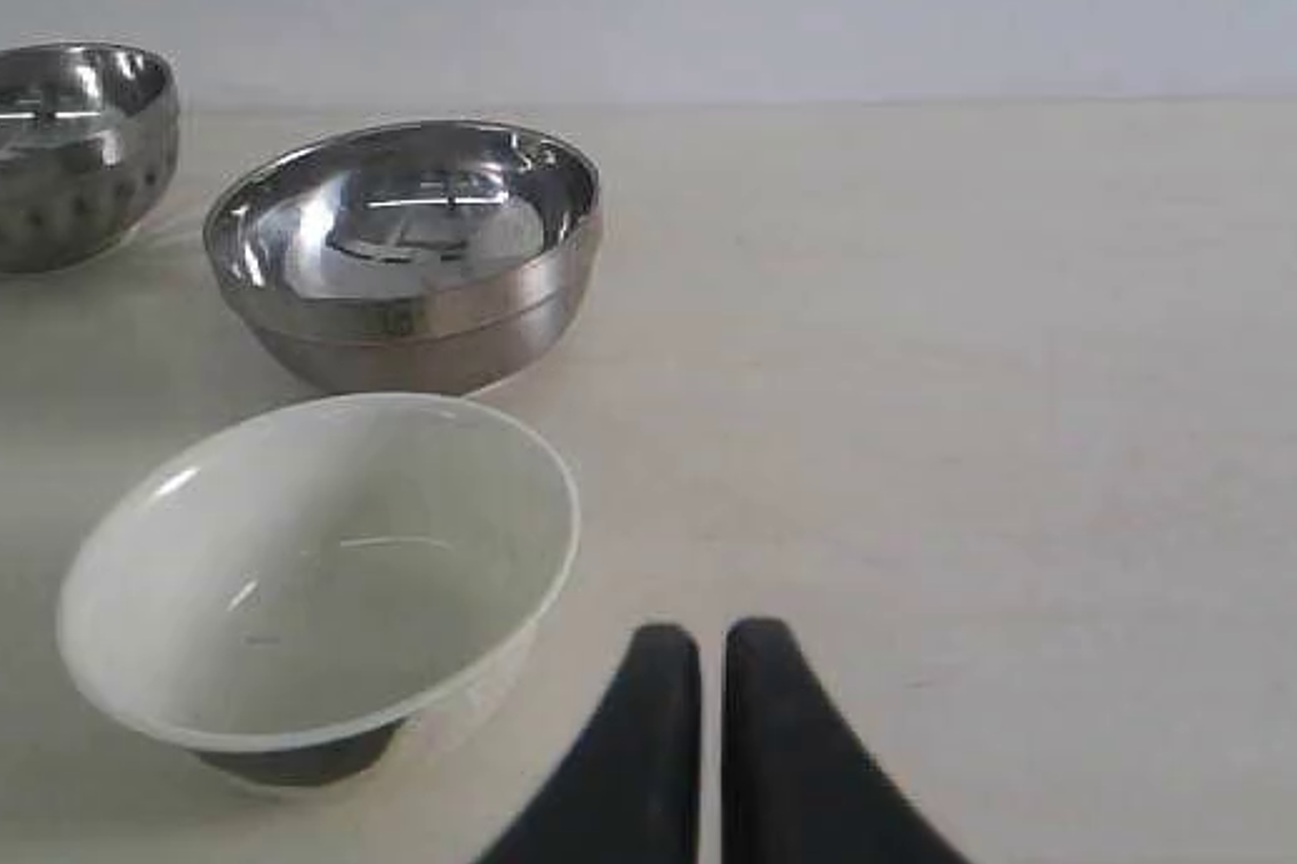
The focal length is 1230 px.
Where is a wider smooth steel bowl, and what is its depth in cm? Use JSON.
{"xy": [409, 246], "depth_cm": 49.9}
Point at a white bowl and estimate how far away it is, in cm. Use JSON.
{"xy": [324, 577], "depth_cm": 38.3}
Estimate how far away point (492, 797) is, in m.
0.315
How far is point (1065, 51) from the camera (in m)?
0.644
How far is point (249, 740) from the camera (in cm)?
26.7
